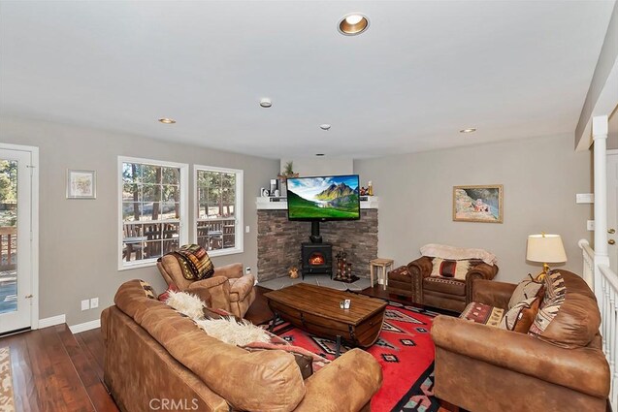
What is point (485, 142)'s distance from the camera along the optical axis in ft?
15.0

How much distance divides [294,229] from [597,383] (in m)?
5.22

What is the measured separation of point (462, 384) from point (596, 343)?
0.84 m

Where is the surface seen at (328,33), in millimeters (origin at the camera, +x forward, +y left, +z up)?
(1688, -110, 986)

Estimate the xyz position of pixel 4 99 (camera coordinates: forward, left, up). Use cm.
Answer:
(265, 273, 96)

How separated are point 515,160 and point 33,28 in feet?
17.5

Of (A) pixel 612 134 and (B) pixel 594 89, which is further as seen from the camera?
(A) pixel 612 134

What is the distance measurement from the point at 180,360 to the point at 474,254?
450 cm

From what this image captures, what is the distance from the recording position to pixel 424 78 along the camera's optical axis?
2.28 meters

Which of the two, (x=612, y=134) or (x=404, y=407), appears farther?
(x=612, y=134)

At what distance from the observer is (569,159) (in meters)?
3.97

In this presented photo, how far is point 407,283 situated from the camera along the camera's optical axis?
15.1 feet

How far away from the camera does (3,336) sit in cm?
309

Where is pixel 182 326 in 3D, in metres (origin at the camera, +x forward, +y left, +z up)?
(1.62, 0.69, -0.66)

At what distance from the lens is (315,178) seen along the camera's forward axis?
225 inches

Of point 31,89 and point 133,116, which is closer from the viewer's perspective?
point 31,89

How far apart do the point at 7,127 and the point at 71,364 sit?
2.53 meters

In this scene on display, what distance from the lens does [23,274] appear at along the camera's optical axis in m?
3.24

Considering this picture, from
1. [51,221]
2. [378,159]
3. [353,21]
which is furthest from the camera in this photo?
[378,159]

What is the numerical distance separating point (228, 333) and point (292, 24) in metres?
1.75

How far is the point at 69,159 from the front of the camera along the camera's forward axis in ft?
11.5

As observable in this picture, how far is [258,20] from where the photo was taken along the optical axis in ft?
5.13

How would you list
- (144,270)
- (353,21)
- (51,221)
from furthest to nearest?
1. (144,270)
2. (51,221)
3. (353,21)
